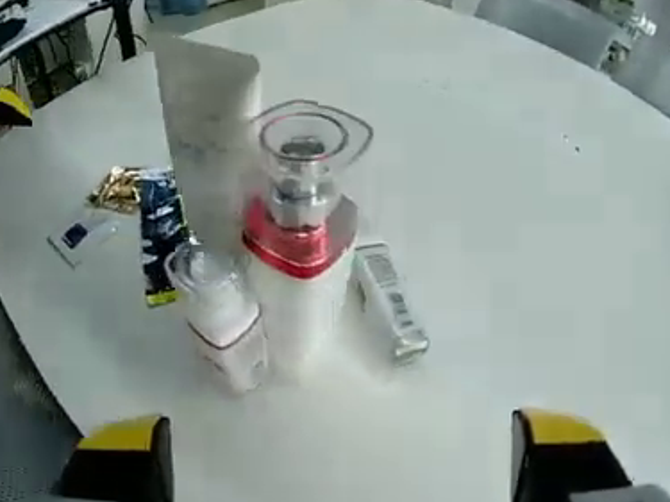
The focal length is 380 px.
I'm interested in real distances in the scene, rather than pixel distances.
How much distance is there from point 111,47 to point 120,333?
208.3 cm

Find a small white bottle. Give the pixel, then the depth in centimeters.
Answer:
(220,322), 14.4 centimeters

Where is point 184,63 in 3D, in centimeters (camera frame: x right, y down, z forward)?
(-5.6, -6.9, 11.9)

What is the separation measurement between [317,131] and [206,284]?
67 millimetres

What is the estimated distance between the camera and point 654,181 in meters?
0.432

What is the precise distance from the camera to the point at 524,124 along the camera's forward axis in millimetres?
463

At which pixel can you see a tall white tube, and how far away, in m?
(209,118), 0.126 m

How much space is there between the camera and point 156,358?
22.5 cm

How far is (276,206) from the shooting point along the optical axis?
5.11 inches

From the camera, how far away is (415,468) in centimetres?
19.4

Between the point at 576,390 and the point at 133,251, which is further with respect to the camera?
the point at 133,251

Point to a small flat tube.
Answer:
[390, 299]

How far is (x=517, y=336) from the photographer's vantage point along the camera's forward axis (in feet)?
0.834

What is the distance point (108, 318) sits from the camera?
0.238 meters

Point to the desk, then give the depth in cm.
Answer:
[599,234], 33.4 cm

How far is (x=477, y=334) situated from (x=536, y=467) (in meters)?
0.192

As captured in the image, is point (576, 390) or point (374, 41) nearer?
point (576, 390)

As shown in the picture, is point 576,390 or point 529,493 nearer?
point 529,493

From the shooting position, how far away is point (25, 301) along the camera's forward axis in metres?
0.237

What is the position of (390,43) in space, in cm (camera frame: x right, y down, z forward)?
(9.9, -37.9, 60.9)

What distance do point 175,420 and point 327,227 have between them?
6.37 inches
